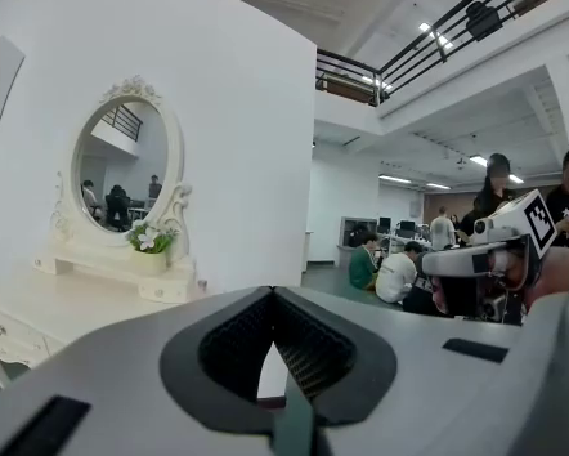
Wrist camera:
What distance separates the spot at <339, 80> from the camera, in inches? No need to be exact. Depth: 109 in.
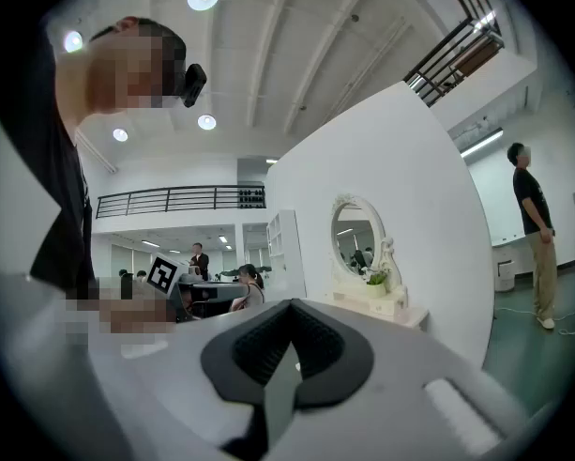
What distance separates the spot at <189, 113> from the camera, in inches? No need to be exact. Depth: 137 in.
